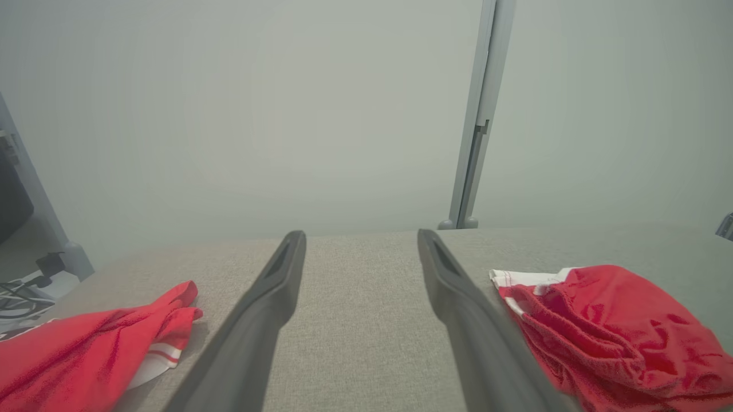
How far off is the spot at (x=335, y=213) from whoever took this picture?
Roughly 71.9 centimetres from the viewpoint.
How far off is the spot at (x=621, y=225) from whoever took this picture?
Roughly 49.7 centimetres from the viewpoint.
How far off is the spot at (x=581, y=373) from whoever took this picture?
Roughly 20.7 centimetres from the viewpoint.
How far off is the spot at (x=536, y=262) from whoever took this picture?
Roughly 37.4 centimetres from the viewpoint.
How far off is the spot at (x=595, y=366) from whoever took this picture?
Roughly 19.2 centimetres from the viewpoint.
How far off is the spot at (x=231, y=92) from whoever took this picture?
Roughly 56.3 centimetres from the viewpoint.
